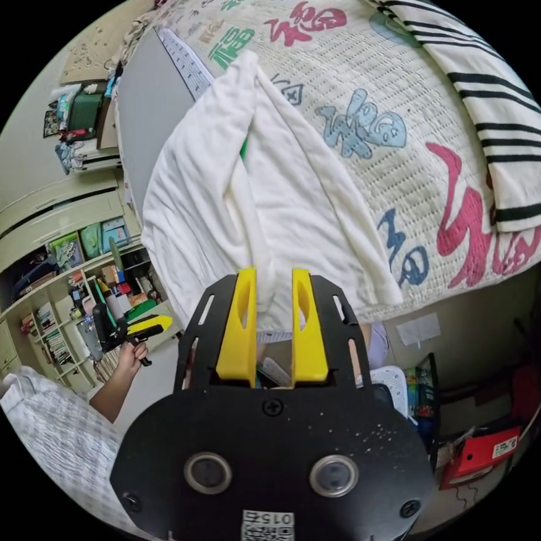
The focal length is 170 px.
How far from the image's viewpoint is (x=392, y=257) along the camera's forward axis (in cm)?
17.4

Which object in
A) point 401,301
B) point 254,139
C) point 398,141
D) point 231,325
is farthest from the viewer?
point 254,139

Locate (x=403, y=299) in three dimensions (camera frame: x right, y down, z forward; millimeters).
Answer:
(173, 37, 184)

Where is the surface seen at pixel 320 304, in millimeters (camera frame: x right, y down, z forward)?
(26, 18, 86)

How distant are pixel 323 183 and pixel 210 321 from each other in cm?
19.4

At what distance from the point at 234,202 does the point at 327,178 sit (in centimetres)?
12.4

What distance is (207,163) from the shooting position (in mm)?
206

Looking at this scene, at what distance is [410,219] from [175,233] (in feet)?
1.366

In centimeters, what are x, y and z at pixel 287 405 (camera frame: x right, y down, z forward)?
(0.5, 4.2, 4.4)

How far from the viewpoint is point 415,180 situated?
12.8 cm

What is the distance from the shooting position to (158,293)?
2388 mm

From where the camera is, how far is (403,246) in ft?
0.532

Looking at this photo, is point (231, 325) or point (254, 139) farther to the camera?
point (254, 139)

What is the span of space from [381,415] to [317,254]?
20.5cm

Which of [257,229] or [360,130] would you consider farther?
[257,229]

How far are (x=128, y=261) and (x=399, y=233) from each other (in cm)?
245.6

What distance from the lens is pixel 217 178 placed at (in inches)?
8.40

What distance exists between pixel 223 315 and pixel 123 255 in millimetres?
2429

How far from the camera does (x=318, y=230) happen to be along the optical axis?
0.717 feet

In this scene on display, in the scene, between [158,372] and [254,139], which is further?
[158,372]

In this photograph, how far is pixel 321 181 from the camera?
191 millimetres

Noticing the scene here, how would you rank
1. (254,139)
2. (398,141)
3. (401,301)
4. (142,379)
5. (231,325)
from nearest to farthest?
(231,325) → (398,141) → (401,301) → (254,139) → (142,379)

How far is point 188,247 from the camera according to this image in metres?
0.354
